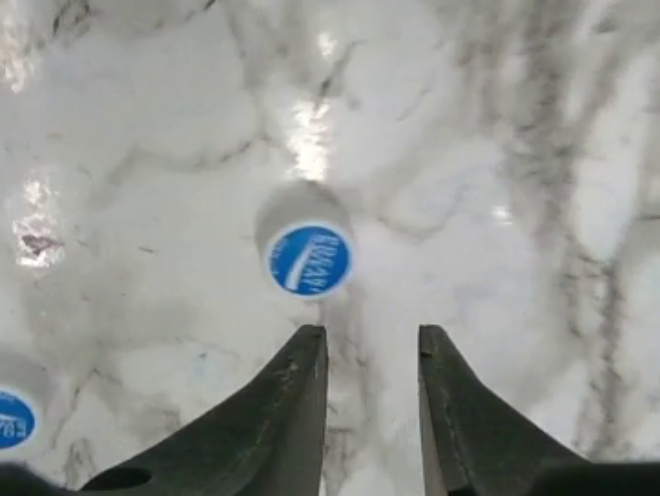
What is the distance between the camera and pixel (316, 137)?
21.7 centimetres.
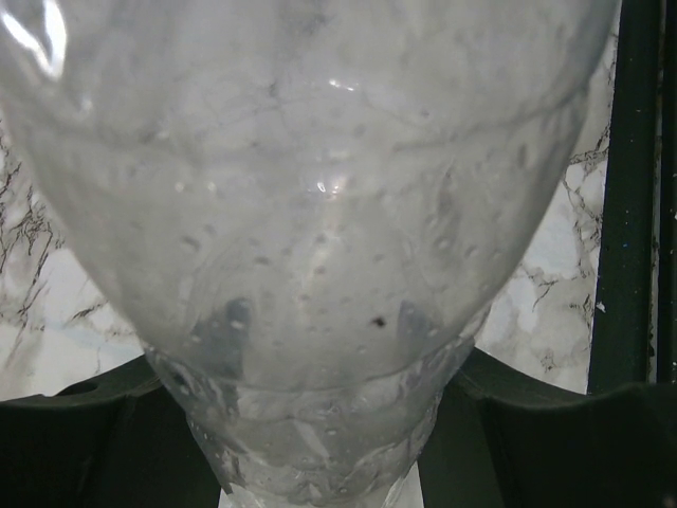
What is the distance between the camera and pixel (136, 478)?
6.9 centimetres.
